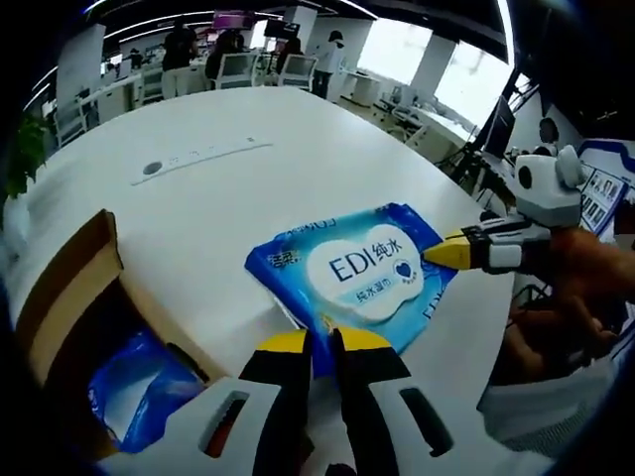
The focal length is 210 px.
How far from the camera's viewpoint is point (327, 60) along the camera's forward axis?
248.0 centimetres

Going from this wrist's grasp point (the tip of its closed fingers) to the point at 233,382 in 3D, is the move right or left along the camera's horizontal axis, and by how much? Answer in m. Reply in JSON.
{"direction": "left", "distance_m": 0.028}

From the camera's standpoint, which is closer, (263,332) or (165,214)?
(263,332)

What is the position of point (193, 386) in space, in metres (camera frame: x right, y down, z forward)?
(-0.084, 0.097, 0.088)

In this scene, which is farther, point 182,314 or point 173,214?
point 173,214

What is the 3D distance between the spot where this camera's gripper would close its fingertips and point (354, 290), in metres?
0.03

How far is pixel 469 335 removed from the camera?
0.22m

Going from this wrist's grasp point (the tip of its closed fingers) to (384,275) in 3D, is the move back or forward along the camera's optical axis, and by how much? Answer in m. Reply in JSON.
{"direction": "forward", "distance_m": 0.031}

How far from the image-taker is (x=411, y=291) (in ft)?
0.51

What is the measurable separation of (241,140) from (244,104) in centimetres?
29.0

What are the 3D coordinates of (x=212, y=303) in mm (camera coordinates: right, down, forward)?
(-110, 66, 177)

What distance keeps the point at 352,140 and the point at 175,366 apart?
56.3cm

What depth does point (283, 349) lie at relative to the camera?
0.08 m

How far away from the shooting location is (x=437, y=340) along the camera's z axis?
20.5 centimetres

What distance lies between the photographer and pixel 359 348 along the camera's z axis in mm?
83

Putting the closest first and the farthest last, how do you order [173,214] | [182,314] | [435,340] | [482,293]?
[182,314] < [435,340] < [173,214] < [482,293]

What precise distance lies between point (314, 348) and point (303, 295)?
33 mm

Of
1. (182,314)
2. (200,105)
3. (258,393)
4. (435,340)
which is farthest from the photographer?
(200,105)

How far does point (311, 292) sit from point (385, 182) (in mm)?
334

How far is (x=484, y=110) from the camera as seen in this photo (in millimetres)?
2731

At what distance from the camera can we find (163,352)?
9.1 centimetres

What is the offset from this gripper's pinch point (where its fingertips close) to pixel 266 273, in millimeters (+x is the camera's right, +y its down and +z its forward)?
(-34, -27, 3)

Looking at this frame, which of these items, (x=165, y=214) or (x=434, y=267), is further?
(x=165, y=214)

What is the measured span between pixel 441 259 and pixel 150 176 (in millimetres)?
440

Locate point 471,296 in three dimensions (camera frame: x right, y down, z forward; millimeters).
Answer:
(234, 95, 264)

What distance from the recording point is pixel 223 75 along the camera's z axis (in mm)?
1616

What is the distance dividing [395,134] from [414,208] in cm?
349.0
